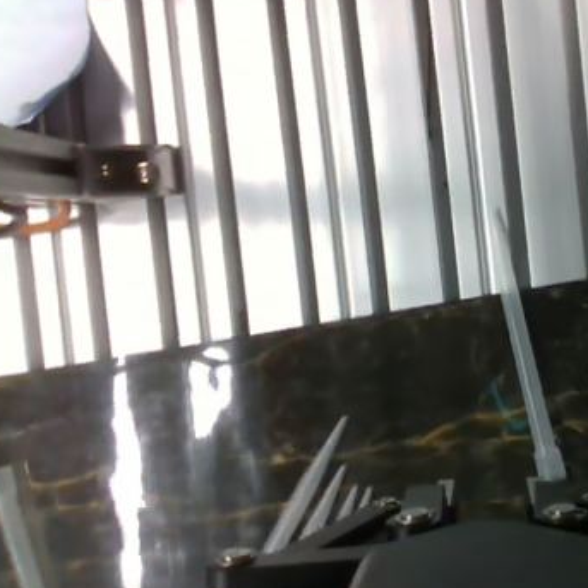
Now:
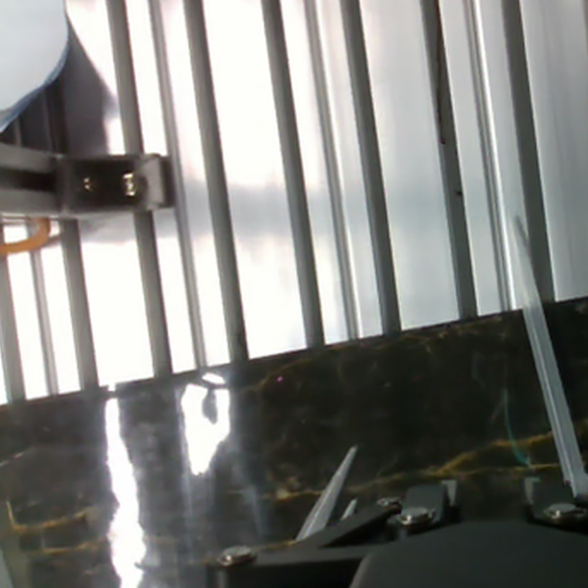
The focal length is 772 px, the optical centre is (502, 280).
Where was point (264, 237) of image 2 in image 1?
[266, 223]
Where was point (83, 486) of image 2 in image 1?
[92, 448]
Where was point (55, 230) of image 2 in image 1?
[75, 213]
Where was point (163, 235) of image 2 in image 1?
[173, 219]
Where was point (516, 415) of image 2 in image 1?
[494, 391]
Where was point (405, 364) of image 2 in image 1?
[393, 342]
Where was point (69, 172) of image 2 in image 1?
[89, 159]
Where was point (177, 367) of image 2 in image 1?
[183, 341]
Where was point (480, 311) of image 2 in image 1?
[463, 294]
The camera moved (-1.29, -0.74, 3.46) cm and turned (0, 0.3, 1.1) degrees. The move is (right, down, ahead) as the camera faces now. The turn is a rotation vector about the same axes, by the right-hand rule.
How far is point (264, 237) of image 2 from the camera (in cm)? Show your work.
Same point in image 1: (266, 223)
Lens distortion: small
Without the rotation = (266, 223) rotated by (0, -0.3, -1.1) degrees = (261, 227)
Shift in y = 227 − 237 = -10 px
Pixels from centre = 227 − 280 = -53 px
Depth = (focal length × move down − pixels from centre × move ahead) ÷ shift = (772 × (-0.74) − (-53) × 3.46) ÷ (-10) = (-571.28 − (-183.38)) ÷ (-10) = -387.9 ÷ (-10) = 38.8 cm
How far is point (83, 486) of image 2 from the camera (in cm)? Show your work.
Same point in image 1: (92, 448)
Lens distortion: small
Without the rotation = (92, 448) rotated by (0, -0.3, -1.1) degrees = (90, 456)
Shift in y = 456 − 486 = -30 px
Pixels from centre = 456 − 280 = 176 px
Depth = (focal length × move down − pixels from centre × move ahead) ÷ shift = (772 × (-0.74) − 176 × 3.46) ÷ (-30) = (-571.28 − 608.96) ÷ (-30) = -1180.24 ÷ (-30) = 39.3 cm
